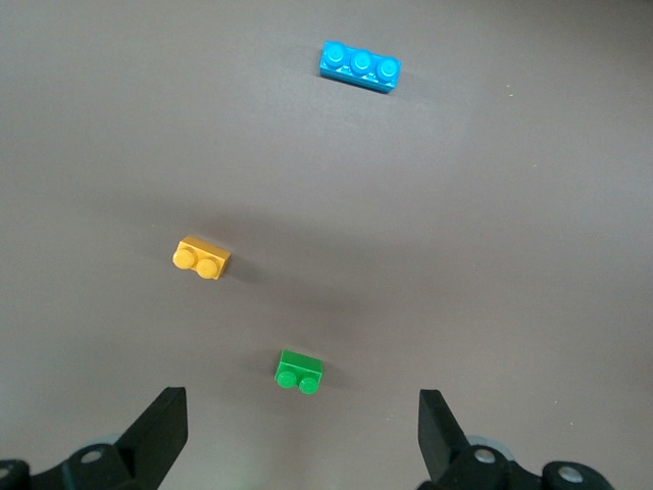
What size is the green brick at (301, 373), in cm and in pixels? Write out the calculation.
True size ≈ 6.4 cm
Endpoints: (277, 366), (320, 379)
Size in pixels = sqrt((320 - 277)^2 + (379 - 366)^2) = 45 px
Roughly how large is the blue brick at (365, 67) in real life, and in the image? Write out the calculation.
True size ≈ 9.2 cm
Endpoints: (322, 56), (398, 77)
Size in pixels = sqrt((398 - 322)^2 + (77 - 56)^2) = 79 px
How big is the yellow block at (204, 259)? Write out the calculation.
True size ≈ 6.4 cm
Endpoints: (177, 248), (224, 268)
Size in pixels = sqrt((224 - 177)^2 + (268 - 248)^2) = 51 px
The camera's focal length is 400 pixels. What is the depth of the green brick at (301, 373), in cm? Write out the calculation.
Depth = focal length * true size / size in pixels = 400 * 6.4 / 45 = 56.9 cm
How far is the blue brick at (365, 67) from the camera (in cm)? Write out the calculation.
Depth = focal length * true size / size in pixels = 400 * 9.2 / 79 = 46.6 cm
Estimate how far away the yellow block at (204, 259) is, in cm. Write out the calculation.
Depth = focal length * true size / size in pixels = 400 * 6.4 / 51 = 50.2 cm
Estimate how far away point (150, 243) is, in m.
0.55
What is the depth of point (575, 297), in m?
0.60
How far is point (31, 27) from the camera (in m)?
0.47
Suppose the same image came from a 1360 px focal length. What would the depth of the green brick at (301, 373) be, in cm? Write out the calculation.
Depth = focal length * true size / size in pixels = 1360 * 6.4 / 45 = 193.4 cm
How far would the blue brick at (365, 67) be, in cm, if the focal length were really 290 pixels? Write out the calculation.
Depth = focal length * true size / size in pixels = 290 * 9.2 / 79 = 33.8 cm
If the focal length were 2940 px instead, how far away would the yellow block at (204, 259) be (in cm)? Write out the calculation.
Depth = focal length * true size / size in pixels = 2940 * 6.4 / 51 = 368.9 cm
